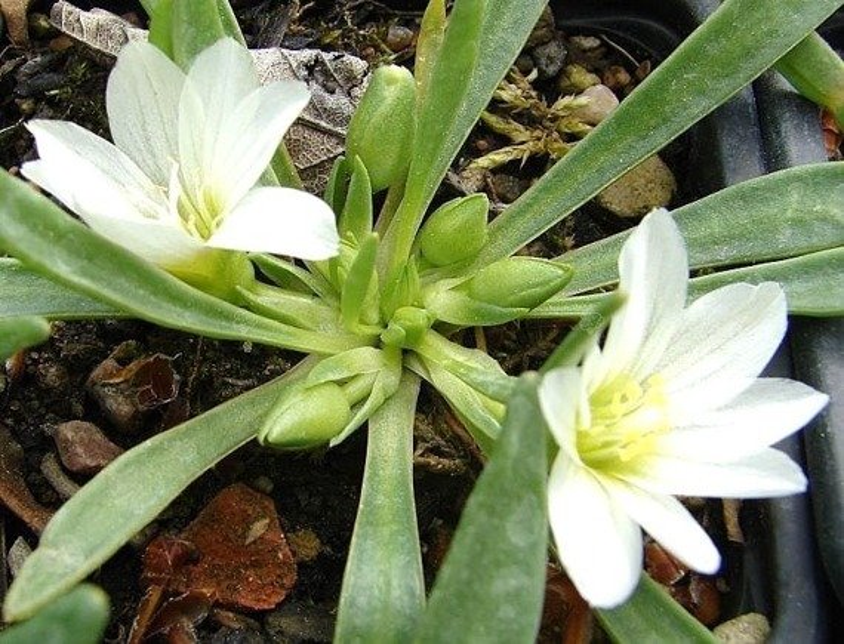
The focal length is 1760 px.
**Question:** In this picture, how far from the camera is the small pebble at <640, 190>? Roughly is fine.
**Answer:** 0.19 metres.

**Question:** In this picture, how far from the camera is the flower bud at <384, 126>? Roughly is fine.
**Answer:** 0.16 metres.

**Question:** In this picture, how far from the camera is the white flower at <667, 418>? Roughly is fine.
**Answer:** 0.14 metres.

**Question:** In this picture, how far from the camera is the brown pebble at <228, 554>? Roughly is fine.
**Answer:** 0.16 metres.

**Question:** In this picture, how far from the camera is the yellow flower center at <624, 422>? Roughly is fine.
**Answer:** 0.14 metres.

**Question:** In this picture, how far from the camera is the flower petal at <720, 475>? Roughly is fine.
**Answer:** 0.14 metres.

